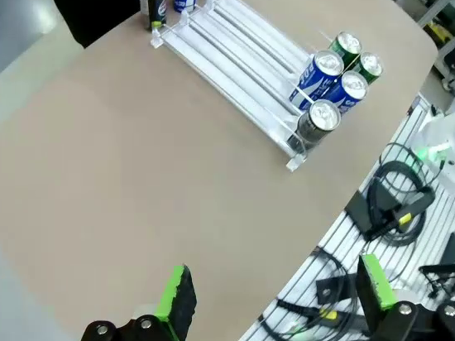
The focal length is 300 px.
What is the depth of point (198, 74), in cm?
54.8
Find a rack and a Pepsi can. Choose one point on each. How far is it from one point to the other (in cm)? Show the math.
Rack: pixel (250, 61), depth ~ 57.6 cm
Pepsi can: pixel (347, 92), depth ~ 44.9 cm
Difference in the image plane ~ 18.4 cm
Depth difference = 57.6 - 44.9 = 12.7 cm
Total distance = sqrt(difference in the image plane**2 + depth difference**2) = sqrt(18.4**2 + 12.7**2) = 22.4 cm
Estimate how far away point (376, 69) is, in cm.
47.9
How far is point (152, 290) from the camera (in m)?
0.44
